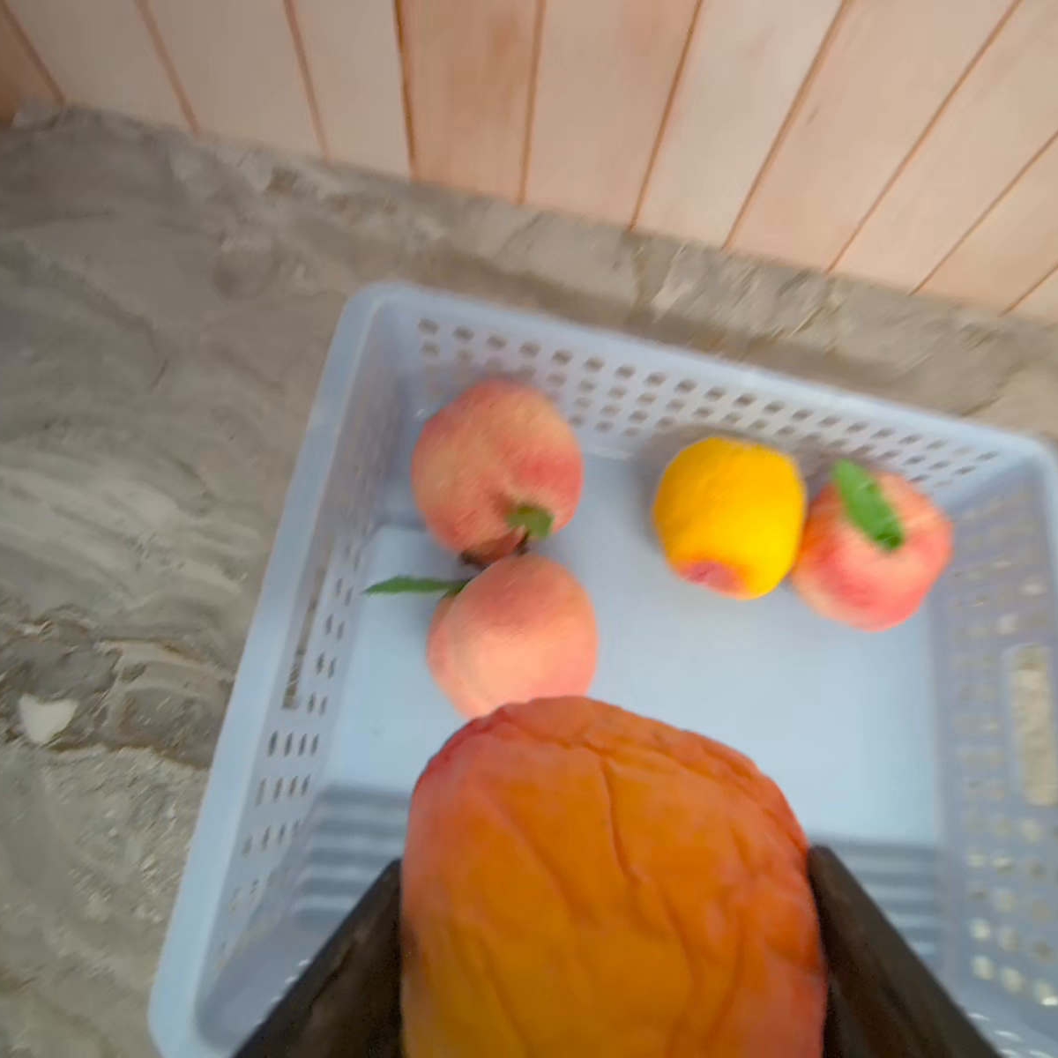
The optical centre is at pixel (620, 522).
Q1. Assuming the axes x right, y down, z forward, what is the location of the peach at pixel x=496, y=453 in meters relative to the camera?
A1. (-0.045, -0.033, 0.241)

